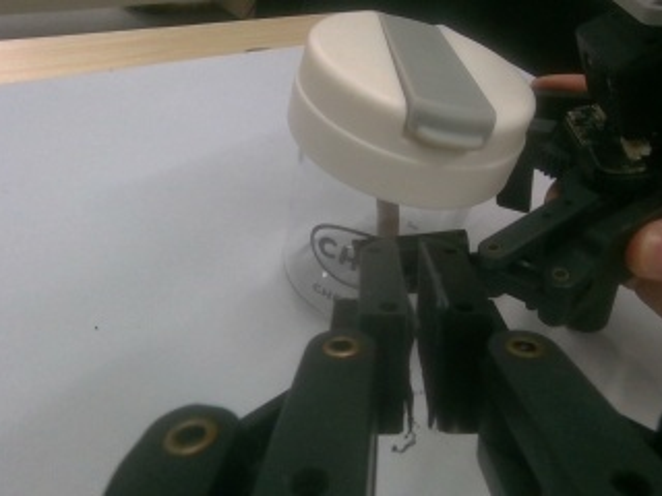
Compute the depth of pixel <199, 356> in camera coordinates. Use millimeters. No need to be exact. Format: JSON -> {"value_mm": 185}
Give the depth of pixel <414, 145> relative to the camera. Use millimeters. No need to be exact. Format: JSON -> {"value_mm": 124}
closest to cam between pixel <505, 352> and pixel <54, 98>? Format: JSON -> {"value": "pixel <505, 352>"}
